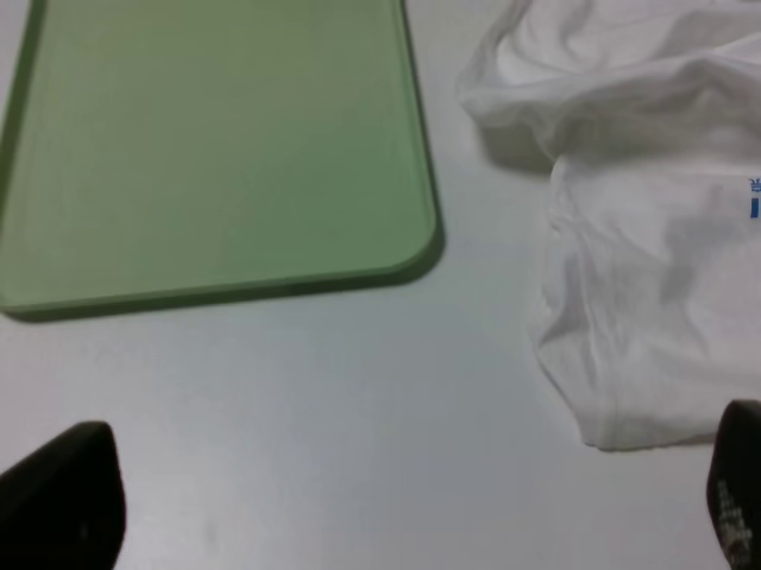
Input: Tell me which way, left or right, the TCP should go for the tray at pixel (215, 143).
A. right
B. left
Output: B
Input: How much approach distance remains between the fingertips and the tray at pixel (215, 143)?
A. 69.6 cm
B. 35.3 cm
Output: B
